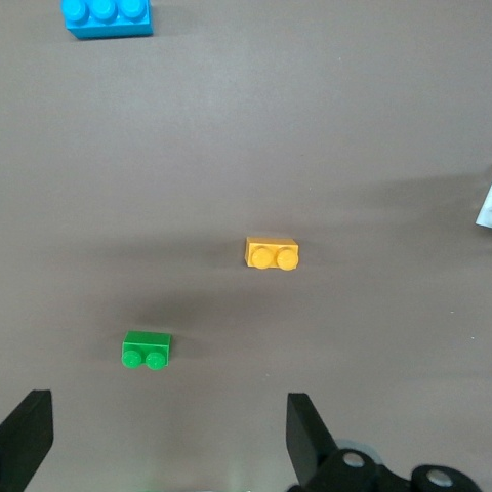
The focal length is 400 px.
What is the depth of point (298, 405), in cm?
13.6
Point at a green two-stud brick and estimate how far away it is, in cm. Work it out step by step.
Pixel: (147, 351)
Edge pixels: (122, 348), (170, 352)
Apparent size = sqrt((170 - 122)^2 + (352 - 348)^2) = 48 px
Physical size: about 6.4 cm
Depth = focal length * physical size / apparent size = 400 * 6.4 / 48 = 53.3 cm
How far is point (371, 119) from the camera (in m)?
0.496
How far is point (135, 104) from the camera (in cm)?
49.1
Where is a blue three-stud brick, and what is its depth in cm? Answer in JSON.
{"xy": [107, 15], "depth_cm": 42.5}
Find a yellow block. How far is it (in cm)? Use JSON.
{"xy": [272, 253], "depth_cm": 49.4}
